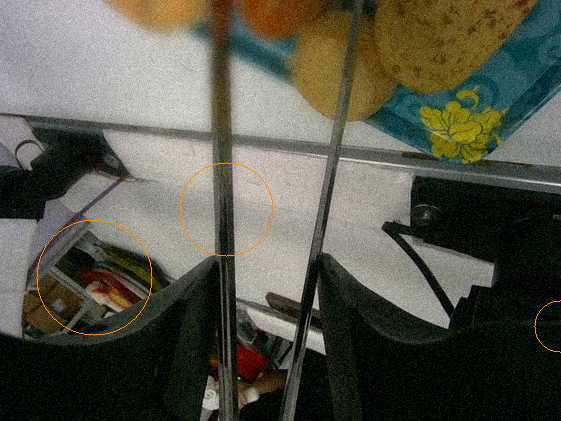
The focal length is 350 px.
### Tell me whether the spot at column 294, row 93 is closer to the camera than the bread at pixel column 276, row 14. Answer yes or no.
no

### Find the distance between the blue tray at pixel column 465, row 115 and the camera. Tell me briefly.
About 22.0 centimetres from the camera.

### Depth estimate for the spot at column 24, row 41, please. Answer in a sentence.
That's 38.9 centimetres.

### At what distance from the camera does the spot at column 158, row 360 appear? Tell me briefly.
7.3 centimetres from the camera.

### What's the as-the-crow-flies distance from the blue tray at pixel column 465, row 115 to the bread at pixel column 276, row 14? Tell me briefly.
Best guess: 13.3 centimetres.

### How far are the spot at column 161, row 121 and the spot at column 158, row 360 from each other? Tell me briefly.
About 35.7 centimetres.

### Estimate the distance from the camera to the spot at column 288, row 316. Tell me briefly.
73.5 centimetres.

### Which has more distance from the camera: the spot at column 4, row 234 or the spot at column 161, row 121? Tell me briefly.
the spot at column 4, row 234

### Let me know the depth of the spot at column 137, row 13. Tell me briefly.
Looks like 20.1 centimetres.

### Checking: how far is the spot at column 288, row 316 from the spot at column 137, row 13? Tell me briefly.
63.9 centimetres

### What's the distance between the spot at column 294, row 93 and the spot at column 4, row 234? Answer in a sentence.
It comes to 44.0 centimetres.

